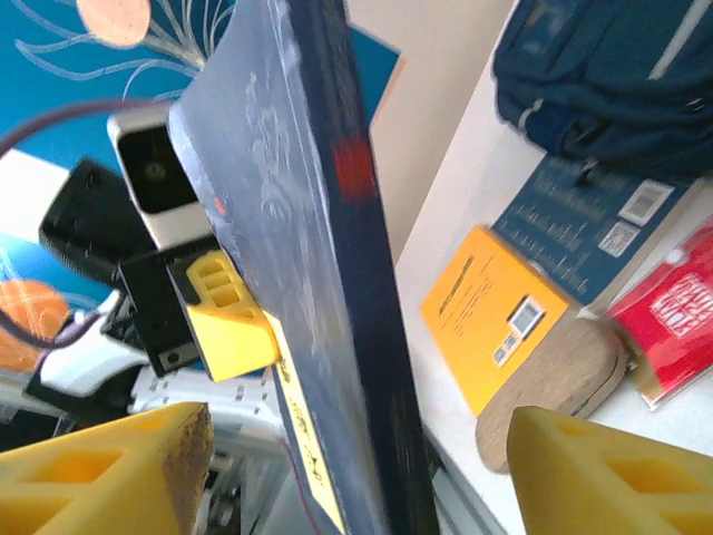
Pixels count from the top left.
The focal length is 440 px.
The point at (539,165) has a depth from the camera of 49.0 cm.
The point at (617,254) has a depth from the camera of 35.5 cm.
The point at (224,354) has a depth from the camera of 16.6 cm.
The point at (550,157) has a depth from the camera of 47.8 cm.
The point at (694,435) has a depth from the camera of 27.1 cm.
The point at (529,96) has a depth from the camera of 48.5 cm.
